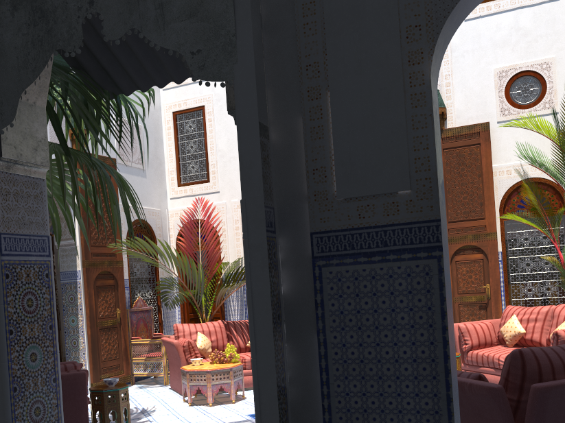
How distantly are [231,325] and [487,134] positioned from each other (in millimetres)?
3301

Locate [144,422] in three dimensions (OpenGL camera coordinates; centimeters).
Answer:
(-109, -166, -455)

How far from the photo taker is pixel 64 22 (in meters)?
2.30

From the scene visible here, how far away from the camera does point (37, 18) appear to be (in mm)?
2352

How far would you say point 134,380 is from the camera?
6515 mm

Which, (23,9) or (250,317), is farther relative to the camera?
(23,9)

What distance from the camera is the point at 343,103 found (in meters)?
2.16

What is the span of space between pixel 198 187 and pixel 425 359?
5.96 metres

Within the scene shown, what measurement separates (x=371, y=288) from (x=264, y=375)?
484mm

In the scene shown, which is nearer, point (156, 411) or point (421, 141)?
point (421, 141)

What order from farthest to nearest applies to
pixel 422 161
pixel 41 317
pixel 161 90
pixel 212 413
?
1. pixel 161 90
2. pixel 212 413
3. pixel 41 317
4. pixel 422 161

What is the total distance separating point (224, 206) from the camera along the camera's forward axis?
7520mm

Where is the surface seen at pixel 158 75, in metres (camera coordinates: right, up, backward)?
(-0.66, 0.71, -3.27)

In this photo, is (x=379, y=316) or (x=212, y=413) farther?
(x=212, y=413)

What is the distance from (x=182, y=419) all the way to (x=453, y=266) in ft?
10.9

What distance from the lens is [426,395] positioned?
197 centimetres

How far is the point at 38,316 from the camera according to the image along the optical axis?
8.19ft

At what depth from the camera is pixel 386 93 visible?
2.11m

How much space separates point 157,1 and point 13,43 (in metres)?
0.66

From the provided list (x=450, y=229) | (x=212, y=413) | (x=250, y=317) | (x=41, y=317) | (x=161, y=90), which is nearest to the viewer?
(x=250, y=317)

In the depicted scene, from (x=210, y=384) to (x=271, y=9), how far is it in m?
3.55

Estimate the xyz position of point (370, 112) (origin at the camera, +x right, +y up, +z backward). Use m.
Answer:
(0.30, 0.33, -2.13)

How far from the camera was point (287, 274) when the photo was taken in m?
2.21
